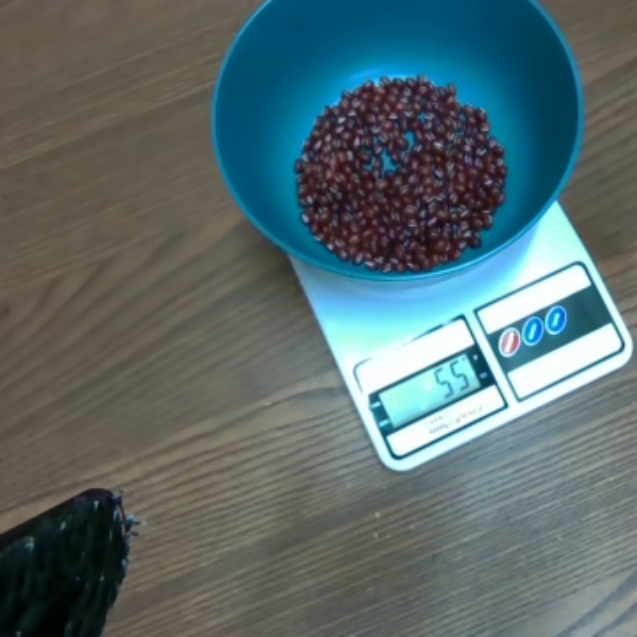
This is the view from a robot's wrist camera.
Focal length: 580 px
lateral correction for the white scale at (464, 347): right
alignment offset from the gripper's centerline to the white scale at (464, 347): right: 1.3 inches, down: 3.1 inches
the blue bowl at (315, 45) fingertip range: 11.1 inches
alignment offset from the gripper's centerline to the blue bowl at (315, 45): left: 1.9 inches, up: 2.7 inches
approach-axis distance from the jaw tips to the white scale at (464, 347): 8.1 inches
